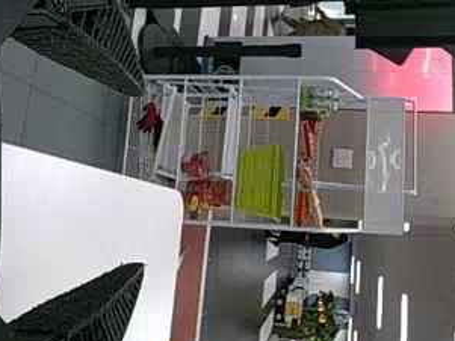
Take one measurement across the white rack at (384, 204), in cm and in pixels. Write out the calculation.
True size ≈ 138.4 cm
Edges: (127, 148), (402, 157)
Size in the image = √((402 - 127)² + (157 - 148)²) = 275 px
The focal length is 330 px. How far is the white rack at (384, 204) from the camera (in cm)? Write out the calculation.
Depth = focal length × true size / size in the image = 330 × 138.4 / 275 = 166.1 cm
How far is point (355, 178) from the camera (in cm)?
212.9
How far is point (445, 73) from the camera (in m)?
2.195
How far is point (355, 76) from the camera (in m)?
2.270
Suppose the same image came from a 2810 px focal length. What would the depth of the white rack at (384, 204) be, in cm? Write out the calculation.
Depth = focal length × true size / size in the image = 2810 × 138.4 / 275 = 1414.2 cm
